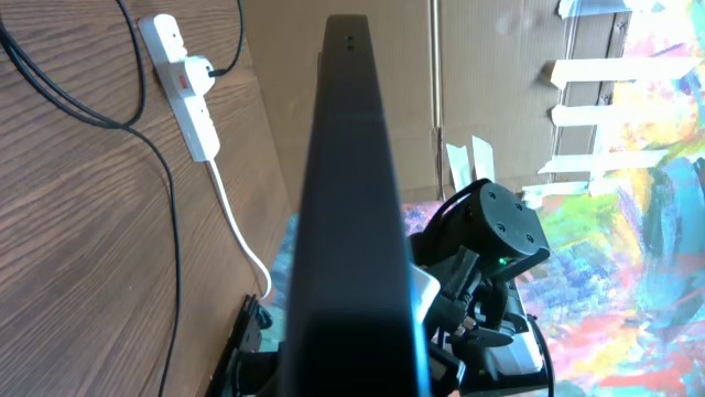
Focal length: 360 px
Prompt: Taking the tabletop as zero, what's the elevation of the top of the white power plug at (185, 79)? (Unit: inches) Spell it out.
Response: Two inches

